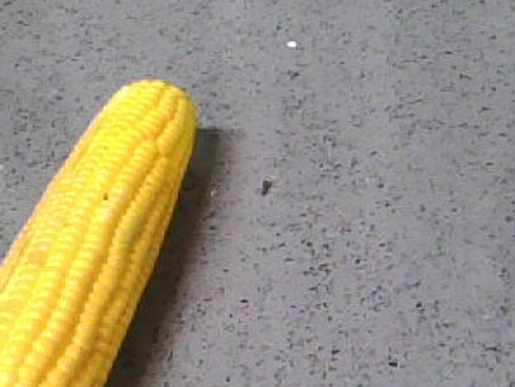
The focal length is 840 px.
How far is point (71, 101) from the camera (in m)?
0.413
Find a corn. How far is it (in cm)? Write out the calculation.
Location: (47, 325)
Opposite edges: (19, 235), (141, 292)
Size in pixels = sqrt((141 - 19)^2 + (292 - 235)^2) = 135 px
True size: about 4.7 cm
Depth = focal length * true size / size in pixels = 840 * 4.7 / 135 = 29.2 cm
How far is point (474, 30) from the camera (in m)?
0.418
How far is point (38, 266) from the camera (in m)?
0.283
